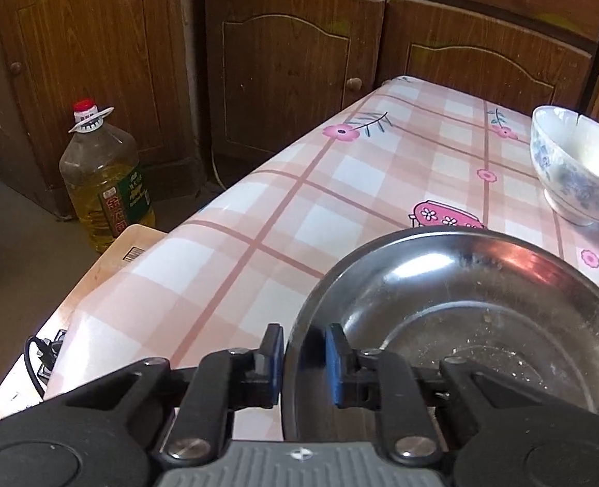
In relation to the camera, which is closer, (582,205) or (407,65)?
(582,205)

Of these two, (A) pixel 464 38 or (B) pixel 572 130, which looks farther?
(A) pixel 464 38

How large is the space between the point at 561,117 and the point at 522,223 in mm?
120

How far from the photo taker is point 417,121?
0.36m

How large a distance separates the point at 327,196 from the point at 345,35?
1.609 feet

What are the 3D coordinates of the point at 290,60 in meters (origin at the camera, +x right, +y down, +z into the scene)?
(-0.017, -0.351, 0.683)

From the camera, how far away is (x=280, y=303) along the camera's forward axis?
0.644 feet

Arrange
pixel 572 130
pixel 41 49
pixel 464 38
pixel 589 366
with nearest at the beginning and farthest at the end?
pixel 589 366
pixel 572 130
pixel 464 38
pixel 41 49

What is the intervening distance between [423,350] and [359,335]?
3.4 centimetres

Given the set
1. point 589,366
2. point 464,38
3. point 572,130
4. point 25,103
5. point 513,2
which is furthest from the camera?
point 25,103

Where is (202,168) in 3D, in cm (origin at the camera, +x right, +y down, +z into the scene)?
(-25.3, -19.4, 97.2)

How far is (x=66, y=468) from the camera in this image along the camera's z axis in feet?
0.16

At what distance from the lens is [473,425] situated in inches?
2.60

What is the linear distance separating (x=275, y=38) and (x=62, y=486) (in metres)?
0.76

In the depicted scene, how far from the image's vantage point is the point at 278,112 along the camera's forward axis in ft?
2.53

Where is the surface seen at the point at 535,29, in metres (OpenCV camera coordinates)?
(0.387, -0.354, 0.476)

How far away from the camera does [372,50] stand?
0.61 meters

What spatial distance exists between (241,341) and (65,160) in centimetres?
69.5

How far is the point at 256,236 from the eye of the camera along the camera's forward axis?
0.735 feet

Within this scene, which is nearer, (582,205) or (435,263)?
(435,263)

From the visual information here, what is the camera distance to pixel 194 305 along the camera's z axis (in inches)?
7.32

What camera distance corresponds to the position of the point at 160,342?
0.17m

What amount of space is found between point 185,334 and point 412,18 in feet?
2.02
